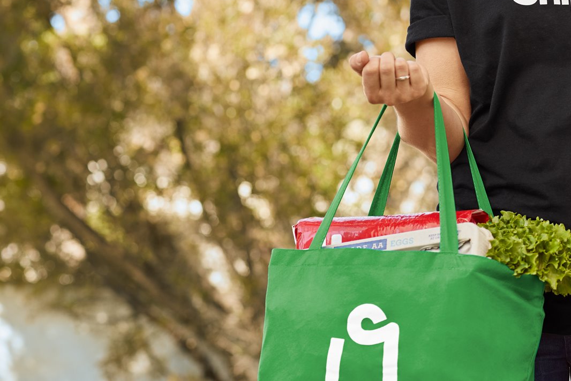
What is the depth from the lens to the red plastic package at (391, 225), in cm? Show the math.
Edge pixels: (293, 232), (486, 222)
Real size parallel to the image plane ≈ 24.9 cm
Apparent size = sqrt((486 - 293)^2 + (232 - 222)^2) = 193 px
Focal length ≈ 2530 px
Distance = focal length * real size / apparent size = 2530 * 24.9 / 193 = 326.4 cm
